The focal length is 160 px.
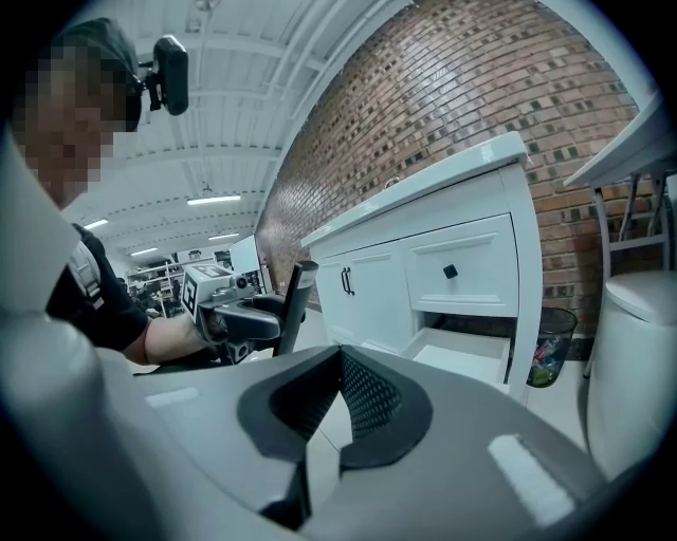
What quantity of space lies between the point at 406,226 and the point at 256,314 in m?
0.425

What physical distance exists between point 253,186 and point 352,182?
11.299ft

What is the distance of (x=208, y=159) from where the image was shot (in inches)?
83.76

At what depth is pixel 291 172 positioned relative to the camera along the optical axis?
2.227 m

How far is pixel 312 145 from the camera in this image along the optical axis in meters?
1.607

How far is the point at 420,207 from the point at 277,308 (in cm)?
40.8

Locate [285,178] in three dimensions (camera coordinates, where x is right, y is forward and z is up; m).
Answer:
(-0.960, 2.493, 1.590)

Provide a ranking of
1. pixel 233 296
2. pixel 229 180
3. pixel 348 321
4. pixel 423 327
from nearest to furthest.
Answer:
pixel 233 296, pixel 423 327, pixel 348 321, pixel 229 180

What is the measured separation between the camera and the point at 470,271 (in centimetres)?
31.0

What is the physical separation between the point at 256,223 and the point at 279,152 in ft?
9.034

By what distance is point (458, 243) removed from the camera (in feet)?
1.050

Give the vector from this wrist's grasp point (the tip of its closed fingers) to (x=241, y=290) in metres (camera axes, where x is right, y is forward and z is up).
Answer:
(-0.147, 0.120, 0.020)

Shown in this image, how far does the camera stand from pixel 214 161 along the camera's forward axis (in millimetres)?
2240

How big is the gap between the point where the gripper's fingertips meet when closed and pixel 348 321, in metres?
0.702

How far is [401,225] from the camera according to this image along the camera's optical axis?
44.2cm

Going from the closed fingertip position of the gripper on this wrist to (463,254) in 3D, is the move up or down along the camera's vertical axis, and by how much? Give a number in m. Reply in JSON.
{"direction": "up", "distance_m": 0.087}

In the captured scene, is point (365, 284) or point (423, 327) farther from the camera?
point (365, 284)

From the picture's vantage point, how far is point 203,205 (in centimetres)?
332.5

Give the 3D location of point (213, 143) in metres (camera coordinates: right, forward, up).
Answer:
(-2.209, 1.904, 2.194)

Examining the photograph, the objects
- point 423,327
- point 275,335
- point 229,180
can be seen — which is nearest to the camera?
point 275,335

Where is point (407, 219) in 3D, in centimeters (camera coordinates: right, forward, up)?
(19.1, 42.2, 14.1)

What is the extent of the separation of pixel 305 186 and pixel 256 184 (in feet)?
7.846

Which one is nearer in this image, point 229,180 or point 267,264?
point 229,180

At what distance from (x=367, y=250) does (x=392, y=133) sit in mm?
859

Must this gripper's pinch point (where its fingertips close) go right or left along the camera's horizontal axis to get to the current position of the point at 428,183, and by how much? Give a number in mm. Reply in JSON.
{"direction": "right", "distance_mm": 212}

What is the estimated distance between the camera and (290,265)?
2.878 metres

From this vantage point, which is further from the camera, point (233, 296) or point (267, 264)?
point (267, 264)
